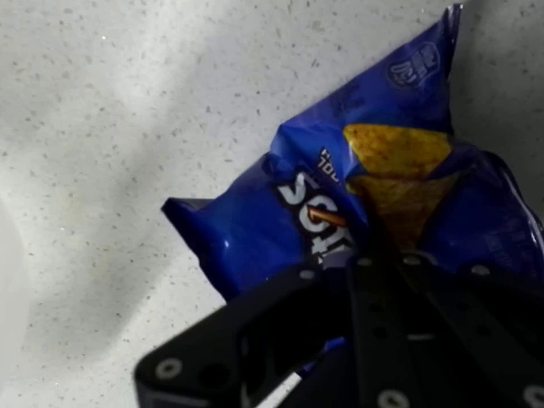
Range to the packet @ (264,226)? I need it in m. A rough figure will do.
0.15
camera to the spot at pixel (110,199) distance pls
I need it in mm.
218
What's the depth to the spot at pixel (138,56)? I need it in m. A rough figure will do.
0.19
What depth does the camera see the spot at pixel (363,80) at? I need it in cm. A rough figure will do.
16
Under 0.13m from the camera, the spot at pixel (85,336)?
No
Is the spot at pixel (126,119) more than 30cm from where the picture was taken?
No
